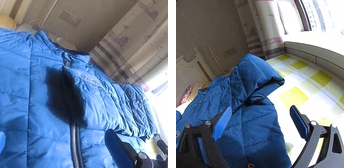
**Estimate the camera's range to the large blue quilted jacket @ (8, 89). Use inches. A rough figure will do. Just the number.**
6

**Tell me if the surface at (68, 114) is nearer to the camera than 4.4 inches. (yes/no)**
No

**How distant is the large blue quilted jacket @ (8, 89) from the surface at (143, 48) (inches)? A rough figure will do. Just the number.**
29

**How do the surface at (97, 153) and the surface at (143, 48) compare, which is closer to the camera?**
surface at (97, 153)

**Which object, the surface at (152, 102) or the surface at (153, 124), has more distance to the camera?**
surface at (152, 102)

